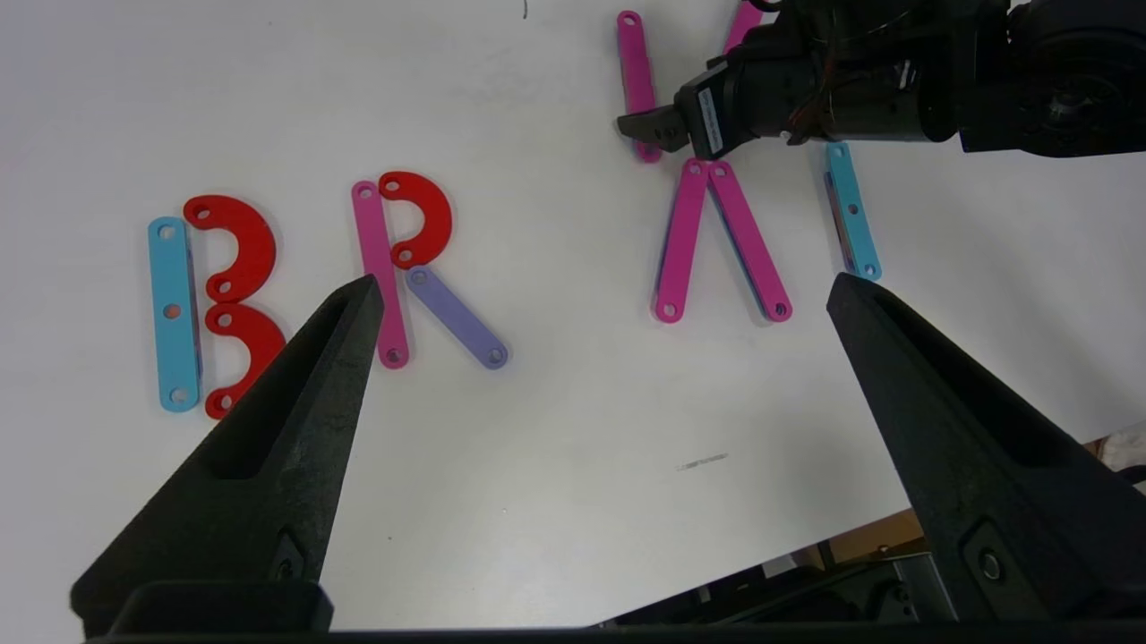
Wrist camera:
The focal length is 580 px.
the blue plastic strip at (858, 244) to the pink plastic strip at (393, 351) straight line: 0.35 m
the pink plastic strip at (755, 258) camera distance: 0.43 m
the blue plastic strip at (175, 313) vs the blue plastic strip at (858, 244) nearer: the blue plastic strip at (175, 313)
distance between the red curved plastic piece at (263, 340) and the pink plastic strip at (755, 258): 0.34 m
